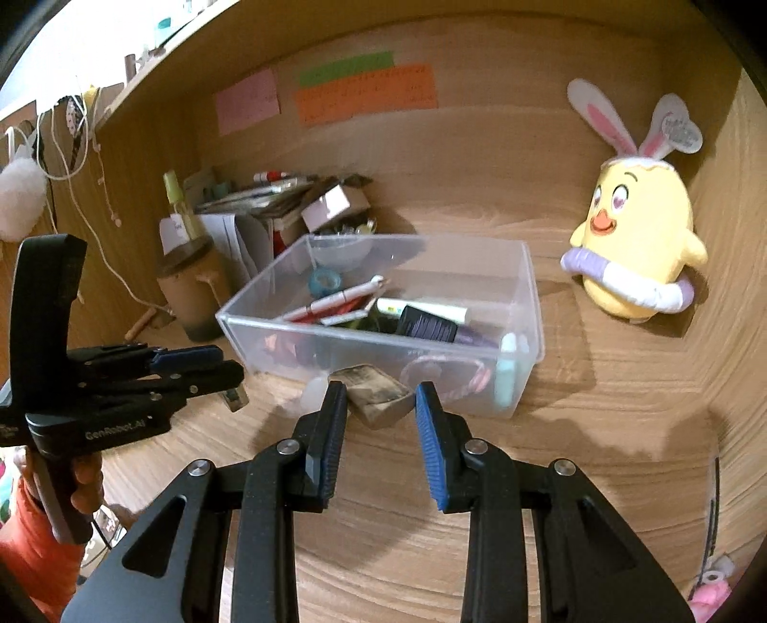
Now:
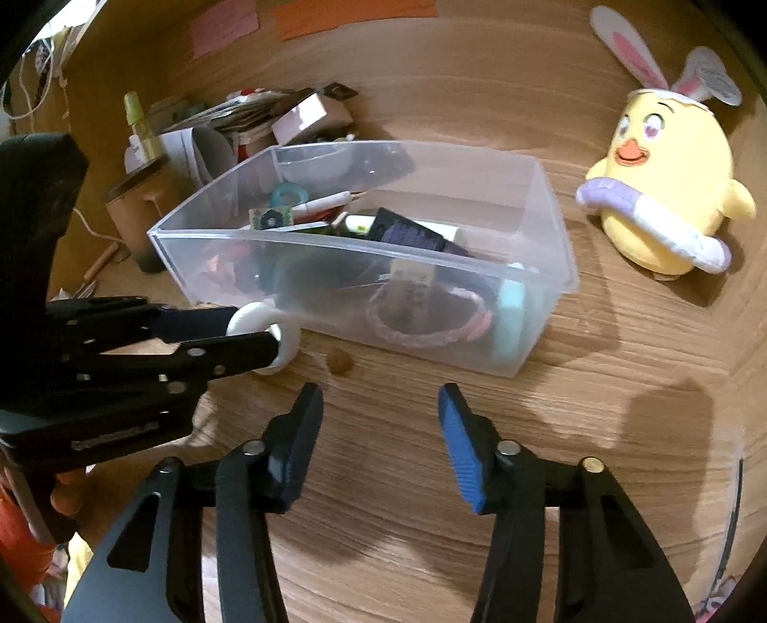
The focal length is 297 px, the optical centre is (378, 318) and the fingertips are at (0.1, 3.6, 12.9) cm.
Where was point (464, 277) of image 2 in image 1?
[470, 353]
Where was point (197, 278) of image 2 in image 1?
[257, 353]
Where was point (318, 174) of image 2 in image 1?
[345, 257]
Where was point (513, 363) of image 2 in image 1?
[509, 408]
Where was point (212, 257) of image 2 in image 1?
[269, 335]
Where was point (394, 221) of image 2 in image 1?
[419, 316]
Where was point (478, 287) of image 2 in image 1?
[480, 358]
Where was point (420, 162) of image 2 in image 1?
[430, 246]
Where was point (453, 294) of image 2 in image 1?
[463, 366]
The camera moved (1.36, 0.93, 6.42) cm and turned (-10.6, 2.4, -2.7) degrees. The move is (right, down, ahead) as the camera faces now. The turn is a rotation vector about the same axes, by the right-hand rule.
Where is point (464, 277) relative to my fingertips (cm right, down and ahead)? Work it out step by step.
In image 1: (470, 353)
Lens distortion: too large to triangulate
Depth by eye ≈ 10.9 cm
Right of the camera ≈ 3.3 cm
Down from the camera ≈ -1.6 cm
Offset = (right, down, depth) - fingertips = (3.3, -1.6, 10.9) - (0.1, 3.6, 12.9) = (3.2, -5.2, -2.0) cm
Between the fingers? no
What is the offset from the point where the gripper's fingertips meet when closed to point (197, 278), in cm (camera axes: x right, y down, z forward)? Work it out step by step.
In image 1: (257, 353)
Lens distortion: too large to triangulate
Depth by eye ≈ 19.0 cm
Right of the camera ≈ -13.5 cm
Down from the camera ≈ -3.0 cm
Offset = (right, down, depth) - fingertips = (-13.5, -3.0, 19.0) - (0.1, 3.6, 12.9) = (-13.6, -6.6, 6.1) cm
Between the fingers? no
